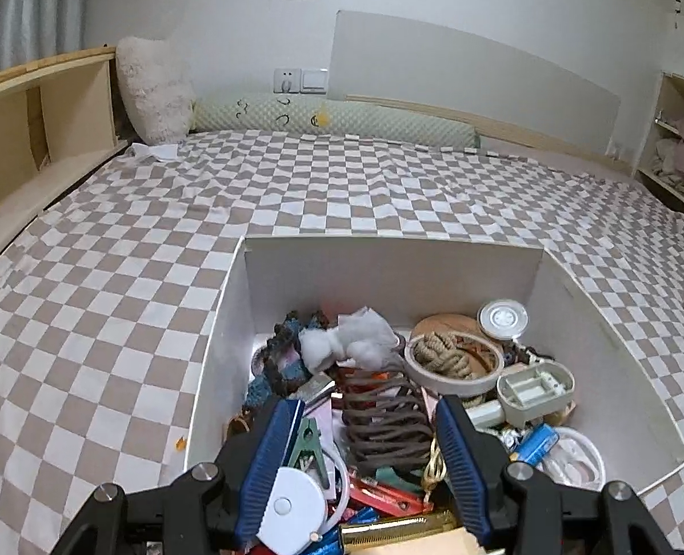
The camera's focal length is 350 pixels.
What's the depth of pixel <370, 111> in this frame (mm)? 978
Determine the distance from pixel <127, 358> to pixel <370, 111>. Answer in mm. 943
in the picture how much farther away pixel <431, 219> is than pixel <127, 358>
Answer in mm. 285
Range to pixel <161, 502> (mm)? 63
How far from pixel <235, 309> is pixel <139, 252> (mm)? 278
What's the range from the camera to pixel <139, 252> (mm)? 440
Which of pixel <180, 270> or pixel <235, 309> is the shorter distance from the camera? pixel <235, 309>
